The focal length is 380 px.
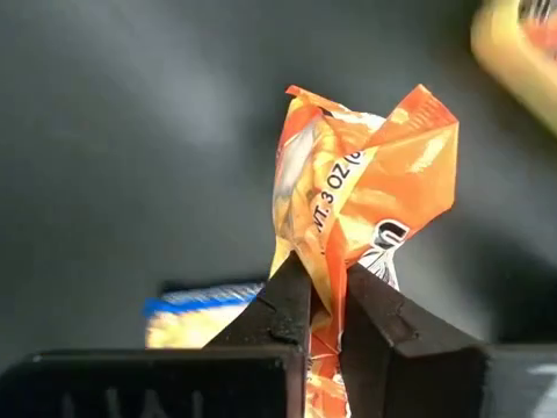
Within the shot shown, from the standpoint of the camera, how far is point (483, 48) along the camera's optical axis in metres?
0.198

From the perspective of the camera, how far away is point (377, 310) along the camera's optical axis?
0.229 ft

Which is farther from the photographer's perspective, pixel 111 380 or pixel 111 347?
pixel 111 347

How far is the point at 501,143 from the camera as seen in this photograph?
0.720 feet

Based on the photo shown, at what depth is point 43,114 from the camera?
23.4 centimetres

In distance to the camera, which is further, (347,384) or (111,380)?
(347,384)

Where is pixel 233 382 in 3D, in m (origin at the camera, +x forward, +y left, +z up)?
(0.035, 0.004, -0.016)

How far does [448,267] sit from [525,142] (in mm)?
90

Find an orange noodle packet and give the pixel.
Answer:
(357, 174)

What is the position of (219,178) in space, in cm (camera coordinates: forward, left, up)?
(23.8, 3.6, 1.9)

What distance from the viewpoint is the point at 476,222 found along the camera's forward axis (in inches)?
9.22

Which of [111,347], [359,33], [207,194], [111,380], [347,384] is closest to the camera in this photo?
[111,380]

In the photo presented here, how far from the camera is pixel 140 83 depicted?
0.225 meters

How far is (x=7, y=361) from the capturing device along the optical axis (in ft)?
0.961

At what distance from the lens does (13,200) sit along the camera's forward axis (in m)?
0.253

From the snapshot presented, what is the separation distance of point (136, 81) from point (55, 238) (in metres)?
0.121

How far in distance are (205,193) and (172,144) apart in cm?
3.6

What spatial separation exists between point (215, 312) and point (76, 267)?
0.105m
